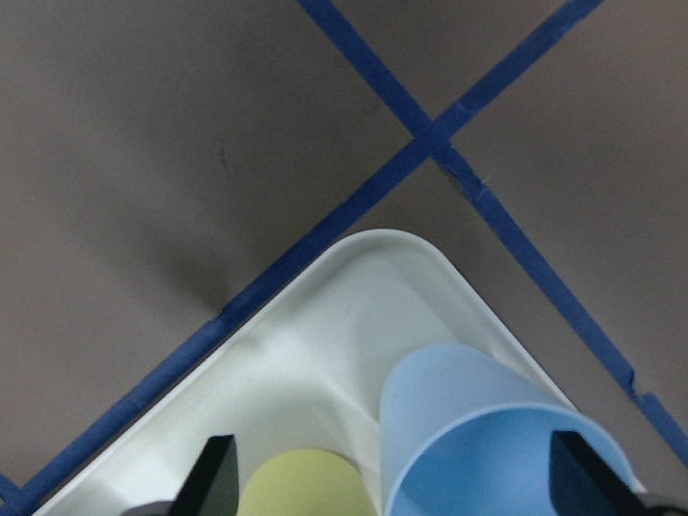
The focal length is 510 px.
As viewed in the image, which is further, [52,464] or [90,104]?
[52,464]

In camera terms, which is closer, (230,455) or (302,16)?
(230,455)

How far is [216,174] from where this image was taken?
8.27 inches

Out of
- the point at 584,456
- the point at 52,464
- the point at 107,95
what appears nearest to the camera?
the point at 584,456

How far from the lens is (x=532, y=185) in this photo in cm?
22.1

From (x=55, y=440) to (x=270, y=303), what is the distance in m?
0.11

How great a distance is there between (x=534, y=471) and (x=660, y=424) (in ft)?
0.32

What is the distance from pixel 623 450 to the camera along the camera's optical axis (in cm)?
24.6

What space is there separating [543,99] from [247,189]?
13.0 centimetres

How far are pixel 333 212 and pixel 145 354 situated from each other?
10.1 centimetres

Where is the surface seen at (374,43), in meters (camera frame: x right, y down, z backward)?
(0.012, -0.086, -0.206)

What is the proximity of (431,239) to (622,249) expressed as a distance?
0.09m

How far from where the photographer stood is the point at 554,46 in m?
0.21

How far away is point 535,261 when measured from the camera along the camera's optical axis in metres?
0.23

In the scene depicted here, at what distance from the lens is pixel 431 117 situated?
213 mm

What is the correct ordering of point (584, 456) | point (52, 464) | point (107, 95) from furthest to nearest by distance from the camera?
point (52, 464) > point (107, 95) > point (584, 456)

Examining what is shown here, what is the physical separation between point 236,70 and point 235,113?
1.7cm

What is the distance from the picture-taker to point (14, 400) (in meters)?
0.22

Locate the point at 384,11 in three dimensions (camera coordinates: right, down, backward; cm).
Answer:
(1.6, -9.8, -20.5)

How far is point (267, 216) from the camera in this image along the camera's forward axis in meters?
0.21

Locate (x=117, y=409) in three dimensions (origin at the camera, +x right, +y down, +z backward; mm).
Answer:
(-98, 66, -223)

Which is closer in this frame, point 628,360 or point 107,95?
point 107,95

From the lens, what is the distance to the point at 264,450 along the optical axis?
229 millimetres
